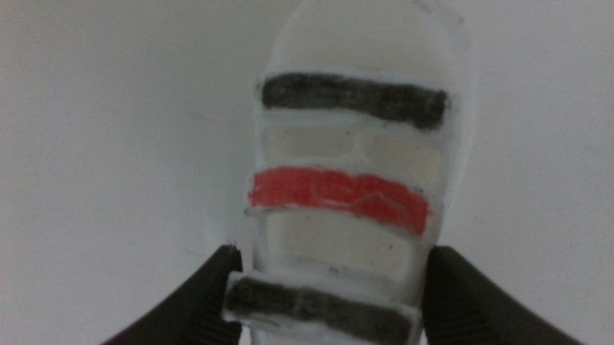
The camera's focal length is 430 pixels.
Operator: What's the depth of the spot at pixel column 573, row 79 in this frame? Roughly is fine. Spell it out.
Robot: Ten centimetres
Operator: What's the depth of the spot at pixel column 300, row 236 in this frame? Roughly is fine. Spell it out.
Robot: Nine centimetres
Operator: What's the depth of the spot at pixel column 328, row 200 in this frame? Roughly is fine. Spell it out.
Robot: Nine centimetres
Operator: What's the depth of the spot at pixel column 474, row 200 in this frame? Roughly is fine. Spell it out.
Robot: Twelve centimetres
Operator: What's the depth of the spot at pixel column 204, row 251 in this frame? Roughly is fine. Spell it out.
Robot: Fourteen centimetres
